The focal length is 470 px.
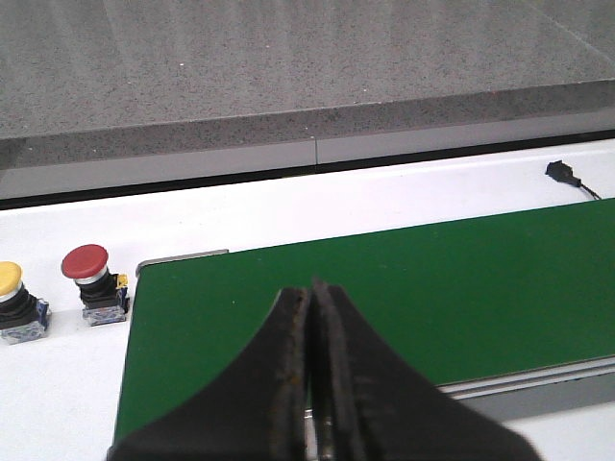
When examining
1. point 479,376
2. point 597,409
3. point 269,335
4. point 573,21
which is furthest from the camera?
point 573,21

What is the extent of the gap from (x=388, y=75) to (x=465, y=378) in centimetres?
39.3

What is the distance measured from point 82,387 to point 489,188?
0.47 meters

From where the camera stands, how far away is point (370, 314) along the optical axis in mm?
360

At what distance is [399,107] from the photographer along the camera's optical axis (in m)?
0.55

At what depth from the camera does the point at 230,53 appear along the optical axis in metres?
0.66

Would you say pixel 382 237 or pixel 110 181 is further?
pixel 110 181

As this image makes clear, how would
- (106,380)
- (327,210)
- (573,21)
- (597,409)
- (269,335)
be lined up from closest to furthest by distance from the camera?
(269,335)
(597,409)
(106,380)
(327,210)
(573,21)

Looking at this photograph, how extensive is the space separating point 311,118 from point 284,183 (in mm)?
93

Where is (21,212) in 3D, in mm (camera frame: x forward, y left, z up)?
(573, 346, -4)

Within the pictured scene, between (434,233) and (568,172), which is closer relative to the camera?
(434,233)

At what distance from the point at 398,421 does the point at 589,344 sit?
33.2cm

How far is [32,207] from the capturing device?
58.0cm

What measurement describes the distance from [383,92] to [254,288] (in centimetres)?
29.9

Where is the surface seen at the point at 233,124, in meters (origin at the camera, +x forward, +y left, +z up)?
(0.539, 0.086, 0.097)

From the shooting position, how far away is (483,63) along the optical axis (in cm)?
60.2

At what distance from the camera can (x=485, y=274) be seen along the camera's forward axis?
1.255 feet

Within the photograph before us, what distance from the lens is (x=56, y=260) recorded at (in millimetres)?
512

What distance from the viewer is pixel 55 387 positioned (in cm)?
39.9

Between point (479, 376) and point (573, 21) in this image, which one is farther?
point (573, 21)

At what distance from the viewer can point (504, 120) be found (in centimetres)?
59.3

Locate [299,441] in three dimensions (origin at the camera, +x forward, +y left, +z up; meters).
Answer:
(0.070, 0.001, -0.034)

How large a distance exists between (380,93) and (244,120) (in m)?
0.16
